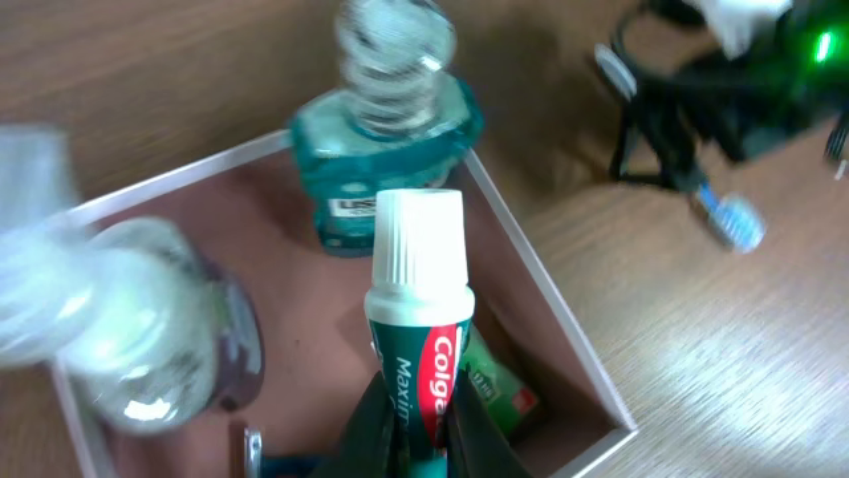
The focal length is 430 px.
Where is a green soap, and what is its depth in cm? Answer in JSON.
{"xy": [511, 400], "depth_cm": 24.5}
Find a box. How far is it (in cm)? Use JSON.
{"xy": [231, 197], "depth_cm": 23.1}
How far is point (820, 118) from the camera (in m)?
0.217
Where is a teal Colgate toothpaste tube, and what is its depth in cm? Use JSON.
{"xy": [419, 298], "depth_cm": 7.6}
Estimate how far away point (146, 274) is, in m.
0.142
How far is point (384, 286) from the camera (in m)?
0.079
